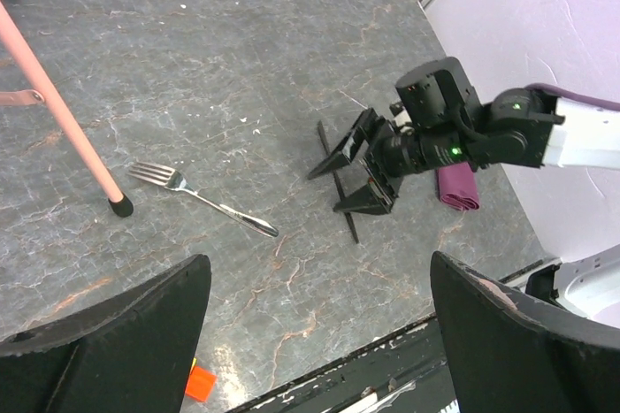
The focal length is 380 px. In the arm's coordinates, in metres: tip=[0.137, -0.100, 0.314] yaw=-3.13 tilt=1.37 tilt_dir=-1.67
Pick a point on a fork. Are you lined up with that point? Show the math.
Fork: pixel (156, 174)
Spot straight below the gripper: (174, 350)
Error right in the picture ≈ -0.053 m
Error up in the picture ≈ 0.190 m
Picture right, in the arm's axes = (cos(yaw), sin(yaw)) = (cos(-3.13), sin(-3.13)) = (-1.000, -0.012)
Picture up, in the arm's axes = (-sin(yaw), cos(yaw)) = (0.012, -1.000)
Move = error right × picture right + error up × picture up = -0.053 × (-1.000, -0.012) + 0.190 × (0.012, -1.000) = (0.055, -0.189) m
Target = tip + move = (0.137, -0.100) + (0.055, -0.189) = (0.192, -0.289) m
Distance to move = √(0.055² + (-0.189)²) = 0.197 m
Lined up (within 0.02 m)? 0.197 ≥ 0.02, so no
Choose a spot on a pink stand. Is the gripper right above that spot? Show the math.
Pink stand: pixel (45, 95)
Spot straight below the gripper: (174, 350)
Error right in the picture ≈ -0.145 m
Error up in the picture ≈ 0.160 m
Picture right, in the arm's axes = (cos(yaw), sin(yaw)) = (cos(-3.13), sin(-3.13)) = (-1.000, -0.012)
Picture up, in the arm's axes = (-sin(yaw), cos(yaw)) = (0.012, -1.000)
Move = error right × picture right + error up × picture up = -0.145 × (-1.000, -0.012) + 0.160 × (0.012, -1.000) = (0.147, -0.158) m
Target = tip + move = (0.137, -0.100) + (0.147, -0.158) = (0.284, -0.258) m
Distance to move = √(0.147² + (-0.158)²) = 0.216 m
Lined up (within 0.02 m)? 0.216 ≥ 0.02, so no
